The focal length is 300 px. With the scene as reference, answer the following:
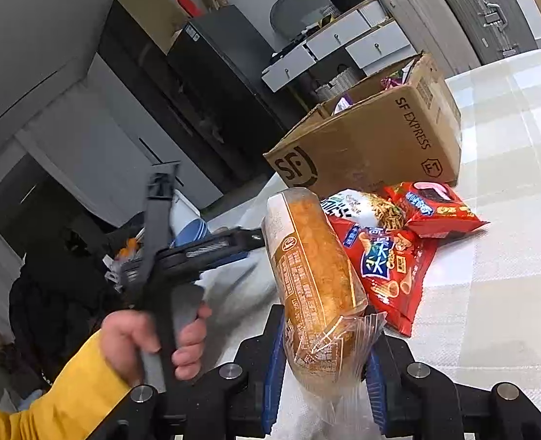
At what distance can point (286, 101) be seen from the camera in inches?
93.06

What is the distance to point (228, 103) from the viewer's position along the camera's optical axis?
8.139 feet

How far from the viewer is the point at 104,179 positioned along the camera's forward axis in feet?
11.949

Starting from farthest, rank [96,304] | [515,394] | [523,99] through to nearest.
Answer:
[96,304] > [523,99] > [515,394]

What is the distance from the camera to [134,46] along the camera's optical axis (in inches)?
101.84

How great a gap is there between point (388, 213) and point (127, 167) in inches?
166.02

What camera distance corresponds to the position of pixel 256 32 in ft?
7.587

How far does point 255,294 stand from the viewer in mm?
395

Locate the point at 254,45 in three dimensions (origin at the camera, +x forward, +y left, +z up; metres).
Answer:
(2.284, 0.198, 1.503)

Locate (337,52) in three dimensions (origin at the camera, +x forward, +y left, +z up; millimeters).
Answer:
(1833, -416, 1186)

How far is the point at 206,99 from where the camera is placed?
2.581 meters

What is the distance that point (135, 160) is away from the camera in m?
3.863

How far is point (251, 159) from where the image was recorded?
2914mm

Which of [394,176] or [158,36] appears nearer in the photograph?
[394,176]

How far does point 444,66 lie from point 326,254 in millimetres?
1847

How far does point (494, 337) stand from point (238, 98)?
99.04 inches

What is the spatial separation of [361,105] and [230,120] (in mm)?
2531

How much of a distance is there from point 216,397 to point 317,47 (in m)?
2.068

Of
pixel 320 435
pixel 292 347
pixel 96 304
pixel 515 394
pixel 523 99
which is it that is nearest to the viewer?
pixel 515 394

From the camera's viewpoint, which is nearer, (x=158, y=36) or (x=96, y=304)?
(x=96, y=304)

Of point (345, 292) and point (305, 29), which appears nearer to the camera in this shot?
point (345, 292)

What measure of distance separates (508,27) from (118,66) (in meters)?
3.712

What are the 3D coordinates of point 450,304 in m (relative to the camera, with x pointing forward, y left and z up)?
(0.182, -0.128, -0.060)
